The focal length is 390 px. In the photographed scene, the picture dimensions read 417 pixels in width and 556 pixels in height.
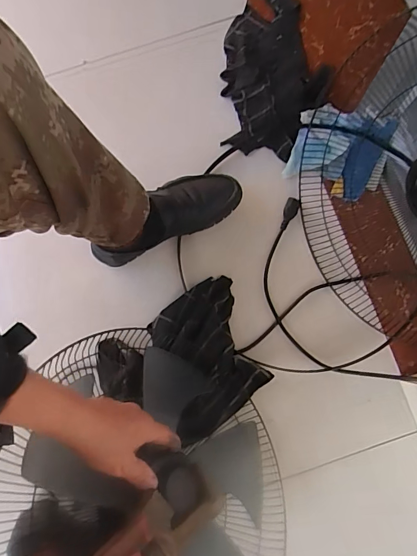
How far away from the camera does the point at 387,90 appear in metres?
0.593

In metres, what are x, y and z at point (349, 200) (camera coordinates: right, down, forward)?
(0.246, -0.135, 0.680)

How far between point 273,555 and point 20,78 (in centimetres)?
61.3

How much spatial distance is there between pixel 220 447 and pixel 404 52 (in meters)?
0.587

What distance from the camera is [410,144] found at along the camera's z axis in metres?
0.672

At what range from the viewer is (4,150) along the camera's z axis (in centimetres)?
26.6

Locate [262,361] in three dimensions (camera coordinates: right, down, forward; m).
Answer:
(0.087, 0.134, 0.628)

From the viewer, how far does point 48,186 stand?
1.035 ft

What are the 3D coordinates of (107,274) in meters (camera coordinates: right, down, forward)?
(-0.167, -0.006, 0.644)

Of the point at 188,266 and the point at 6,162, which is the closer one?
the point at 6,162

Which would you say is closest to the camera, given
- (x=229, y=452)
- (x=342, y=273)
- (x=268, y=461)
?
(x=229, y=452)

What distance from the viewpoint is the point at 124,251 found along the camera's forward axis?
0.602m

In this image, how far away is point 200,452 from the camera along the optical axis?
1.711ft

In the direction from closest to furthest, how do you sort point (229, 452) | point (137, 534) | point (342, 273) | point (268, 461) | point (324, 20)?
1. point (137, 534)
2. point (229, 452)
3. point (268, 461)
4. point (342, 273)
5. point (324, 20)

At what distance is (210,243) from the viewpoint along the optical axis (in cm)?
66.0

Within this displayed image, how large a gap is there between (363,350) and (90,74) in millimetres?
743

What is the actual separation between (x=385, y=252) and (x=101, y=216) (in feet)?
1.577

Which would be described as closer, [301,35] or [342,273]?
[342,273]

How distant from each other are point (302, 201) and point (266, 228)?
7.9 centimetres

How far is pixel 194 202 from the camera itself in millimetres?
626

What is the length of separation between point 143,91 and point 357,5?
1.504ft

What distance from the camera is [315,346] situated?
0.639 meters

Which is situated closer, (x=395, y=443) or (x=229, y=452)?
(x=229, y=452)
